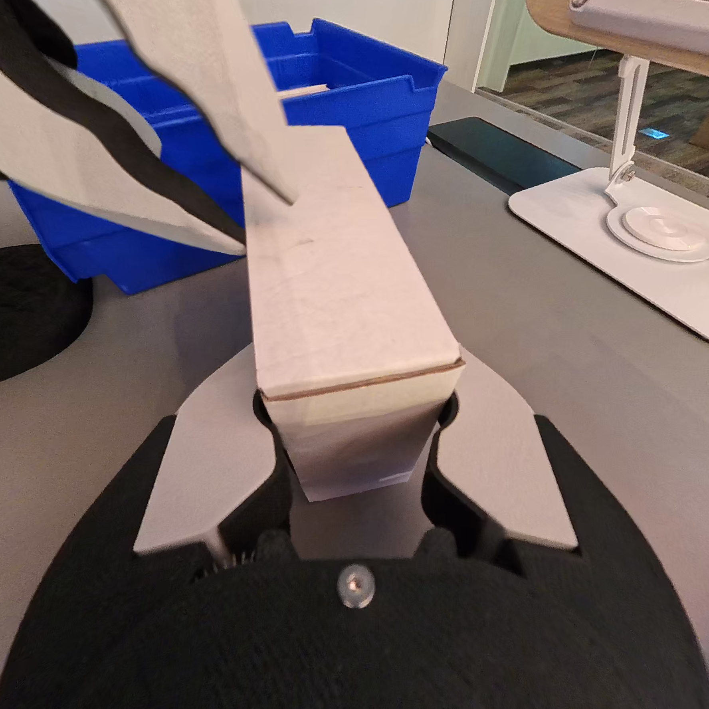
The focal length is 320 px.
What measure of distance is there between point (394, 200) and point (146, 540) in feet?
1.05

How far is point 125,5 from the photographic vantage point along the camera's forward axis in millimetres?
65

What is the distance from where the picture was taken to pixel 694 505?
154 millimetres

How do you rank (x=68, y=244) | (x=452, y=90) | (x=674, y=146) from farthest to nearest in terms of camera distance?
(x=674, y=146) > (x=452, y=90) > (x=68, y=244)

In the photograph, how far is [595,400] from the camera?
0.19 meters

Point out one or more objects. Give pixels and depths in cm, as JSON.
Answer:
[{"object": "blue bin", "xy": [351, 115], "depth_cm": 22.8}, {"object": "dark flat mat", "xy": [500, 153], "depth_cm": 38.9}]

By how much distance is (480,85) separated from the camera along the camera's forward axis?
2908mm

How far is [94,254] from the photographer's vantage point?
21.1 cm

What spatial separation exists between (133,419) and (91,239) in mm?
115

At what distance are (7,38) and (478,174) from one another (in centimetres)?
38.0

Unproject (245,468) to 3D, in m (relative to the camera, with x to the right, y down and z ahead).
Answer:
(-0.025, 0.026, 0.074)

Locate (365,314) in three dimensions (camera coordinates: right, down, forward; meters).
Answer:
(0.003, -0.011, 0.087)

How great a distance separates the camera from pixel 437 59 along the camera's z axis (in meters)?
2.81

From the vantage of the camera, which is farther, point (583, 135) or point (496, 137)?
point (583, 135)

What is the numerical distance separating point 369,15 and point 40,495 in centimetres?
337.3

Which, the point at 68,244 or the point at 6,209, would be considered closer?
the point at 68,244

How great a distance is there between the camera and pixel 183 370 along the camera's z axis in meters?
0.21

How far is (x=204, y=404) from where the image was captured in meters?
0.09
